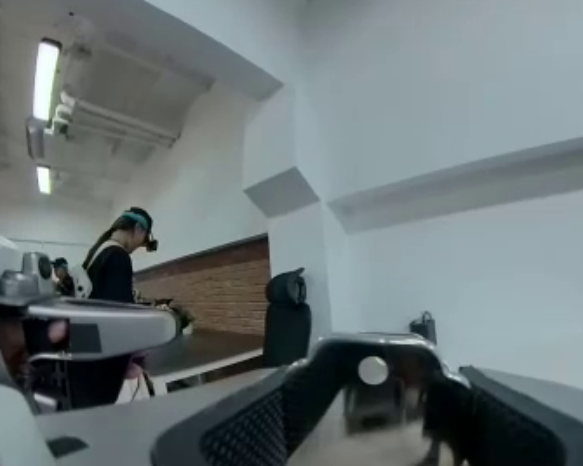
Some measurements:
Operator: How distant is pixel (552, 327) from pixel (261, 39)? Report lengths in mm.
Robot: ~1943 millimeters
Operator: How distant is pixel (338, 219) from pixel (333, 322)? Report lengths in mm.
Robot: ~513 millimeters
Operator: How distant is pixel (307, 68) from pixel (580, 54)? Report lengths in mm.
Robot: ~1427 millimeters
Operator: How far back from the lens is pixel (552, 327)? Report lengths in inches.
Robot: ~24.9 inches
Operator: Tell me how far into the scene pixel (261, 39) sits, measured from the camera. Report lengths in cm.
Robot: ~128.9 centimeters
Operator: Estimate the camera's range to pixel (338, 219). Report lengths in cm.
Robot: ~133.1 centimeters
